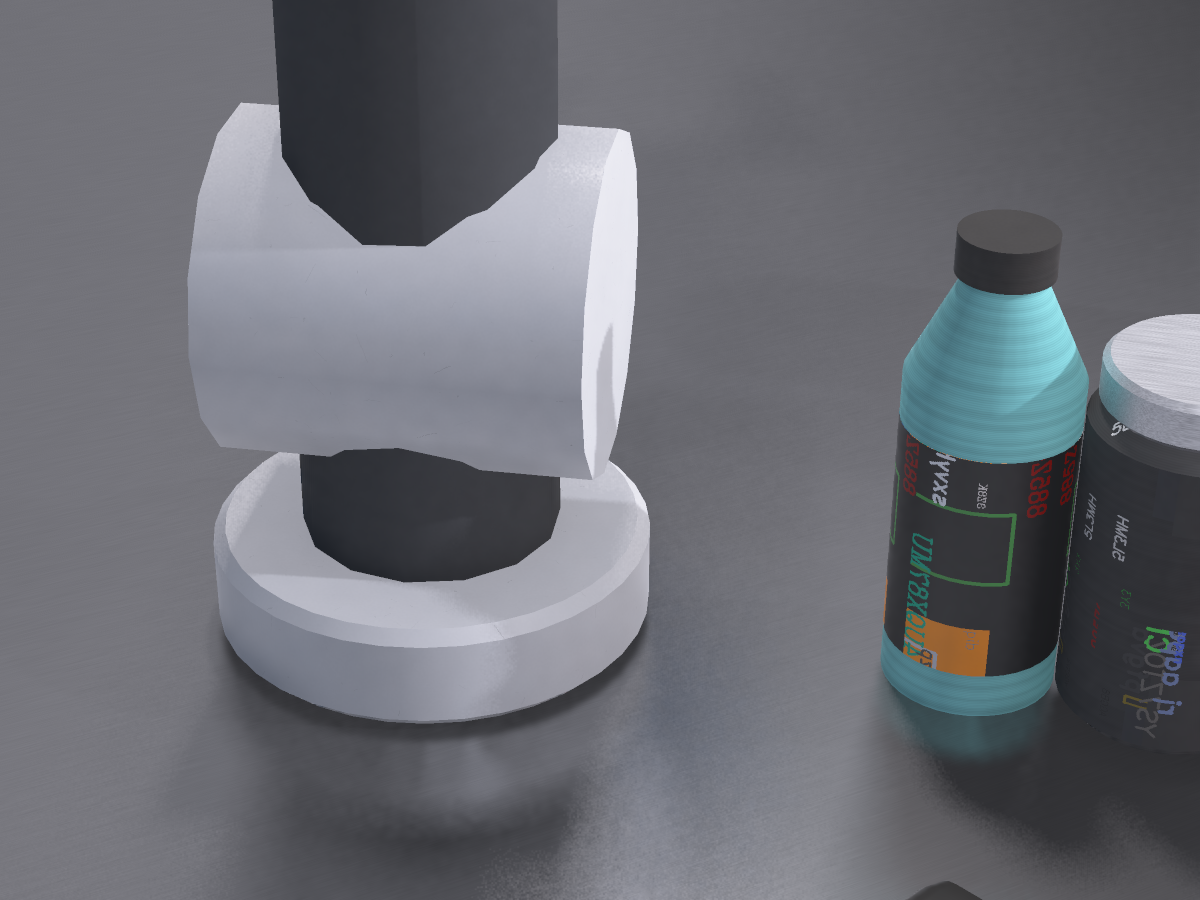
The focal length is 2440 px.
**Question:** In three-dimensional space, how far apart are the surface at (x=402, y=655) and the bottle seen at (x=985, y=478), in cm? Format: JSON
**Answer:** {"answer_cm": 18.1}

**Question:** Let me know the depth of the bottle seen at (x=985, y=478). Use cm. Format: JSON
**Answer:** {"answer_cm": 71.1}

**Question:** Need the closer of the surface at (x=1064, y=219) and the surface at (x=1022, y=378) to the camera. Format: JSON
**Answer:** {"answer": "surface at (x=1022, y=378)"}

